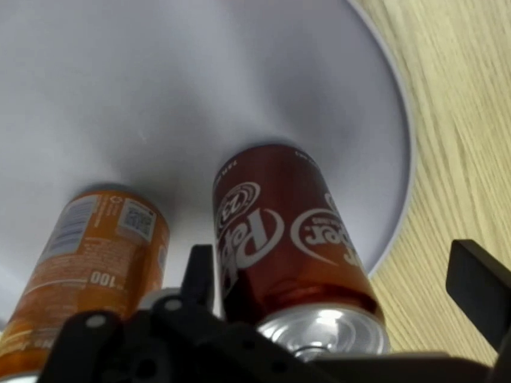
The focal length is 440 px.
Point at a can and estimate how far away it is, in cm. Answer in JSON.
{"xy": [297, 290], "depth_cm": 13.8}
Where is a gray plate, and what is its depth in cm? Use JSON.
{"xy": [39, 97], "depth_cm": 19.2}
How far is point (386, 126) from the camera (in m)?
0.204
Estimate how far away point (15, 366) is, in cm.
14.2
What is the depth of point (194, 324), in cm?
10.8
